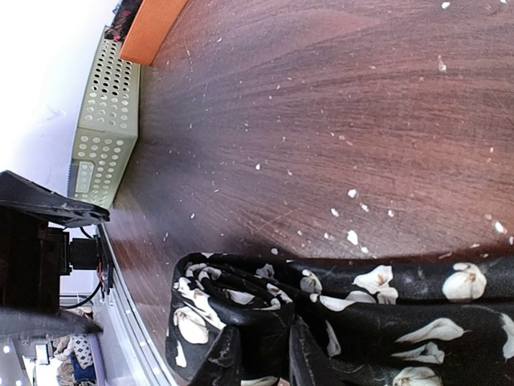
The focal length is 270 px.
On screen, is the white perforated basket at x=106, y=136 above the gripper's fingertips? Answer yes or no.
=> yes
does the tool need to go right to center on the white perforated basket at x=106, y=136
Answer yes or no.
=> no
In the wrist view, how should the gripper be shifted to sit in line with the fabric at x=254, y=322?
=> left 4 mm; up 15 mm
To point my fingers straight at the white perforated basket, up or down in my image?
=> up
